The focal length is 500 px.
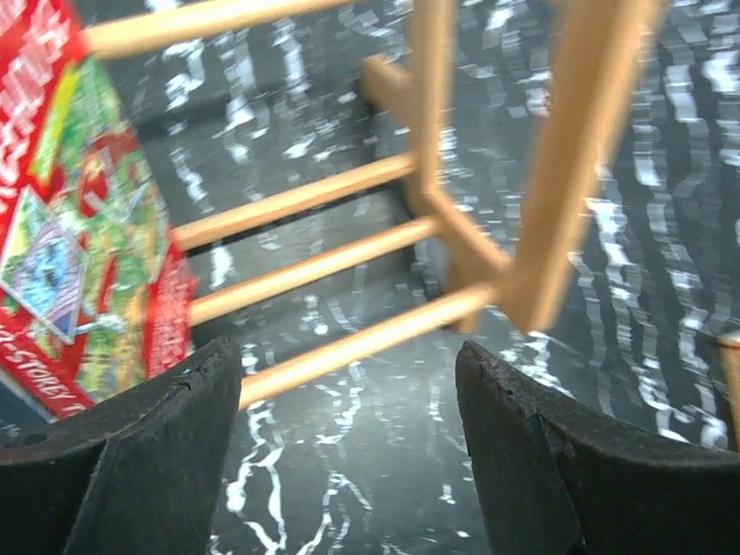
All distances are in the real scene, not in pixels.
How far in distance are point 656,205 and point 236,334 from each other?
14.72 inches

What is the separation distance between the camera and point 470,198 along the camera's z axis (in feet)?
1.305

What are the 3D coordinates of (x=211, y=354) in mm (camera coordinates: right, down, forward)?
(-39, 19, 120)

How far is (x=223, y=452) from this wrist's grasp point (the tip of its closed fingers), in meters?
0.046

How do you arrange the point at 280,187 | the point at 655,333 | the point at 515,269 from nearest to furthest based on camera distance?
1. the point at 515,269
2. the point at 280,187
3. the point at 655,333

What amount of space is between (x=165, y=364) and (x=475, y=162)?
27.7 centimetres

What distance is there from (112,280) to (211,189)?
162 millimetres

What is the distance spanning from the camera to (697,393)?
0.453 m

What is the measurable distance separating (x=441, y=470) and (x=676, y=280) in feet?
0.887

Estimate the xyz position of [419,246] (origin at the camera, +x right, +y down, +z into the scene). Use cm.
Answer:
(3.7, -2.3, 38.5)

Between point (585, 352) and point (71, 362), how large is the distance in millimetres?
386

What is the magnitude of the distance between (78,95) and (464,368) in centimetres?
17.3

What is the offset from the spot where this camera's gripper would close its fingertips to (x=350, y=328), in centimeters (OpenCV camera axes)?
(-0.7, 1.9, 22.1)

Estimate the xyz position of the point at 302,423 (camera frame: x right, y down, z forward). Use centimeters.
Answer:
(-4.9, 10.6, 35.8)

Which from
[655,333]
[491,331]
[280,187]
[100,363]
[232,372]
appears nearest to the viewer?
[232,372]

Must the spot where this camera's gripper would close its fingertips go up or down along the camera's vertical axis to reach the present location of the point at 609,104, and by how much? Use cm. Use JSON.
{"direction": "up", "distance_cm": 8.0}

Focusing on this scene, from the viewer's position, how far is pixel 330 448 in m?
0.363

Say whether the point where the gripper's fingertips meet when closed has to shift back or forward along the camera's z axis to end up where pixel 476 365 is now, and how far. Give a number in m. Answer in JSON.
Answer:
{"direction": "back", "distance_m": 0.027}

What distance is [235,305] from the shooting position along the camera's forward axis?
30.6 cm

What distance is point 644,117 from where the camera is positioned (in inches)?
17.49

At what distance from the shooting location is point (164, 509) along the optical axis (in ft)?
0.288

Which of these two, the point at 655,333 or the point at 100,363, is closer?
the point at 100,363

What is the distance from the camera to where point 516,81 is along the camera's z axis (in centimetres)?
41.1

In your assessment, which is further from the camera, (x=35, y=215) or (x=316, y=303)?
(x=316, y=303)

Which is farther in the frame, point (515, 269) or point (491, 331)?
point (491, 331)

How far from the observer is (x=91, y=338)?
0.173m

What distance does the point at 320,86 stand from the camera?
0.368 metres
